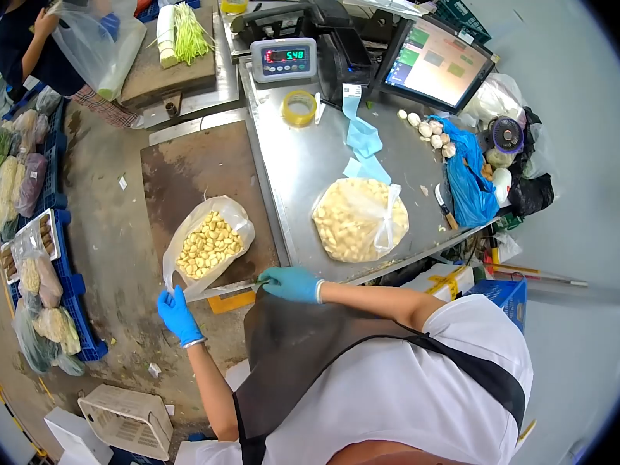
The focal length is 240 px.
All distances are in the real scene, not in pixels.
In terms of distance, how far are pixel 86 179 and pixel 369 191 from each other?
1.869 meters

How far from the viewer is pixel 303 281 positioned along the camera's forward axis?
0.481m

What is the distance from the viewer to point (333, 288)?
0.472 metres

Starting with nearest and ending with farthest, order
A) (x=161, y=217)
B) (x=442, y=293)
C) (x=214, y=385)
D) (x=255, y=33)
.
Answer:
(x=214, y=385) → (x=255, y=33) → (x=161, y=217) → (x=442, y=293)

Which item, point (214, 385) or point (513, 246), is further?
point (513, 246)

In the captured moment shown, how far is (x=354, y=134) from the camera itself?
0.665 meters

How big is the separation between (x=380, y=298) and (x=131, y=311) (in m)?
1.550

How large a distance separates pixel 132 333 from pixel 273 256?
4.172 feet

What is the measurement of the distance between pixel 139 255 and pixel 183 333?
1.168 metres

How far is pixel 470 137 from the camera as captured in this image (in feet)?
2.472

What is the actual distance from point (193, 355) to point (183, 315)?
8.7 cm

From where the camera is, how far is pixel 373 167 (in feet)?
2.344

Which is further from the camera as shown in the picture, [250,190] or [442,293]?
[442,293]

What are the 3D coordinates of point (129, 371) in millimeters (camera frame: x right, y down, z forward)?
(-1288, 1024, 1133)

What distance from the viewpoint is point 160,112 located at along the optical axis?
2.771 ft

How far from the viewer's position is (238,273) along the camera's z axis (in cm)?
83.0

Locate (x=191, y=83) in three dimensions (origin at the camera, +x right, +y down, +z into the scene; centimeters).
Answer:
(-52.5, -67.7, 82.5)

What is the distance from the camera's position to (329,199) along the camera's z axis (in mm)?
622

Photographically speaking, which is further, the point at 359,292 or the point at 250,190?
the point at 250,190

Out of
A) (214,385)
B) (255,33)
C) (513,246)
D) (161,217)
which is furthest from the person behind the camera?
(513,246)

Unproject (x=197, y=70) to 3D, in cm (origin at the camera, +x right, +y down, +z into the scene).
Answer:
(-47.8, -70.5, 77.2)

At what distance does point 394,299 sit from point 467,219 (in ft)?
1.800

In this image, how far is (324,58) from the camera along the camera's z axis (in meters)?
0.612
